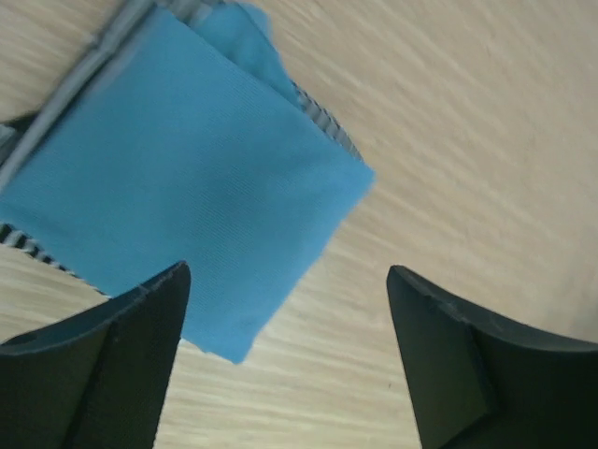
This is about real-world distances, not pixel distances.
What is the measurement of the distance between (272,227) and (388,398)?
24.3 centimetres

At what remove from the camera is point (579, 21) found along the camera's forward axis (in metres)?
0.40

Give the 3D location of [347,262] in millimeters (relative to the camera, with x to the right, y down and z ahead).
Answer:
(41, 31, 323)

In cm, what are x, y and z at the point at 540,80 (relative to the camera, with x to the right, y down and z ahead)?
(25.9, -15.6, 39.0)

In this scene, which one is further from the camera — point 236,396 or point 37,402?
point 236,396

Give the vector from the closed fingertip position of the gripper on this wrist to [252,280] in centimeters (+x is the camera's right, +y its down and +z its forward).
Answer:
(-2.7, 1.6, 8.5)

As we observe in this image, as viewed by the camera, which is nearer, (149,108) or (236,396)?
(149,108)

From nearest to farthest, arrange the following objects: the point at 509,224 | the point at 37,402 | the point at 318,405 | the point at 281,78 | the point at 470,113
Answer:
the point at 37,402, the point at 281,78, the point at 318,405, the point at 470,113, the point at 509,224

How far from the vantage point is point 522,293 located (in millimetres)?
428

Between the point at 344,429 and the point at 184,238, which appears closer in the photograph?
the point at 184,238

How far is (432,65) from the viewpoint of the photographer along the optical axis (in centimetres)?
33.0

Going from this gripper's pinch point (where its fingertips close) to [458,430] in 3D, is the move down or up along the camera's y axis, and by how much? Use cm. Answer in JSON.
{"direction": "down", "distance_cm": 3.2}

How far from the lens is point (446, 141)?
0.35m

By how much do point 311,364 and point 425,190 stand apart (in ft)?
0.63

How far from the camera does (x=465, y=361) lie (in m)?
0.08

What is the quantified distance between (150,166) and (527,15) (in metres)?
0.40

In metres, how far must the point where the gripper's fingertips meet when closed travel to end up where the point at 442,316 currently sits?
0.07

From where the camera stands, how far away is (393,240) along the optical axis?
34.0 centimetres

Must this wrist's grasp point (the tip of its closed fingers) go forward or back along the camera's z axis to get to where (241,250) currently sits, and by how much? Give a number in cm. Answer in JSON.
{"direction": "forward", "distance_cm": 7.8}

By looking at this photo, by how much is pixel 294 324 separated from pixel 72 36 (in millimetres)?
254

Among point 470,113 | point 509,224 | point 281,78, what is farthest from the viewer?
point 509,224

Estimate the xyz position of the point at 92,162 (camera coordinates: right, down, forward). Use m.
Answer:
(-0.113, -0.035, 0.197)

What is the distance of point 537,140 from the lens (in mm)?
402

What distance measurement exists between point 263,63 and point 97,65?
92 millimetres

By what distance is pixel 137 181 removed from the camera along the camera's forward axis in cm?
20.5

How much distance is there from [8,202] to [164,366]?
140mm

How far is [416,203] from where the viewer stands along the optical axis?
34.5cm
